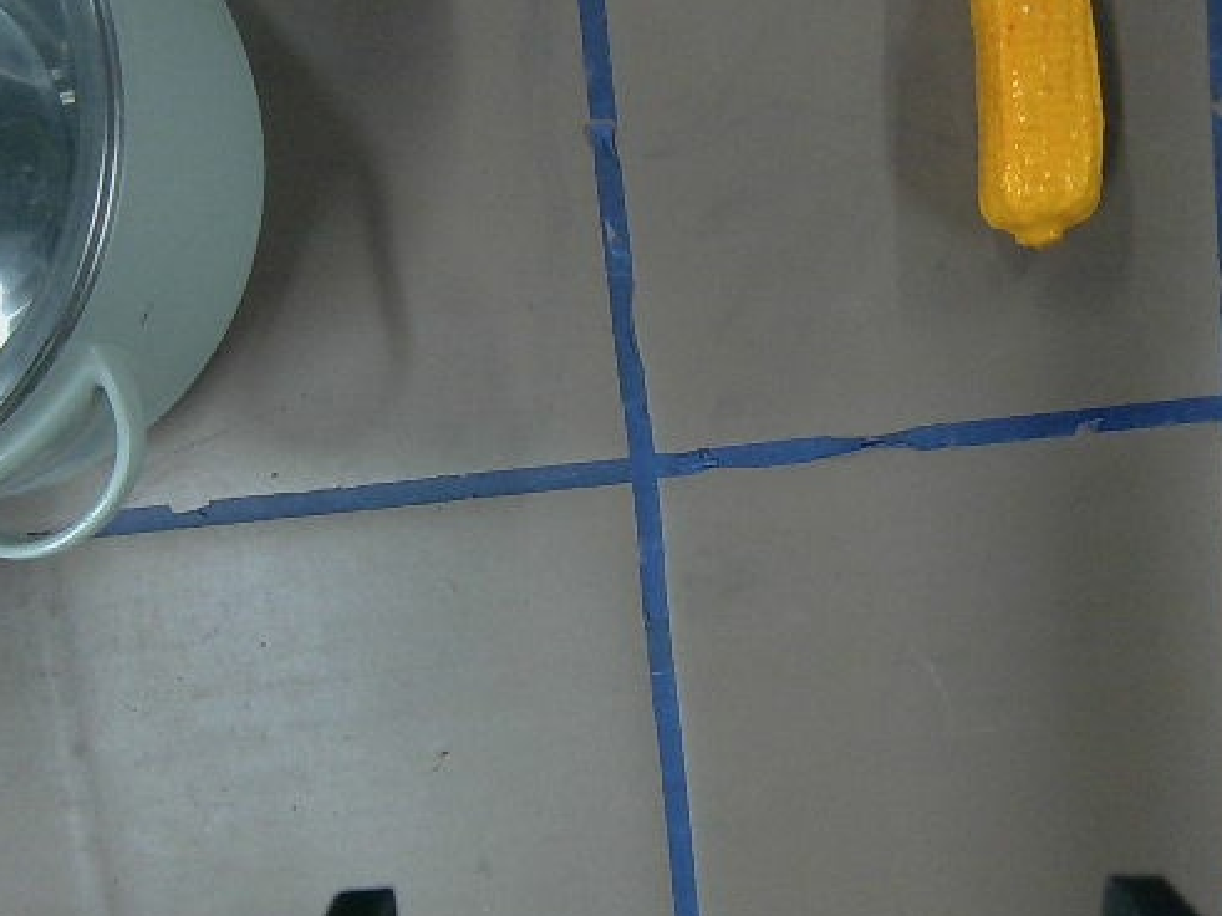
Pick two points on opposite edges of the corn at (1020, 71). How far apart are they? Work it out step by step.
True size ≈ 4.0 cm
Opposite edges: (976, 73), (1095, 68)
Size in pixels = √((1095 - 976)² + (73 - 68)²) = 119 px
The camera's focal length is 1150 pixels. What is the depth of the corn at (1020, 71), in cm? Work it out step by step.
Depth = focal length × true size / size in pixels = 1150 × 4.0 / 119 = 38.7 cm
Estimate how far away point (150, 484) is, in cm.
45.6
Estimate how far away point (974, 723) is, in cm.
47.2
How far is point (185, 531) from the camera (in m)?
0.459
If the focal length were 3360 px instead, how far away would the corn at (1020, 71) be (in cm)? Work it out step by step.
Depth = focal length × true size / size in pixels = 3360 × 4.0 / 119 = 112.9 cm
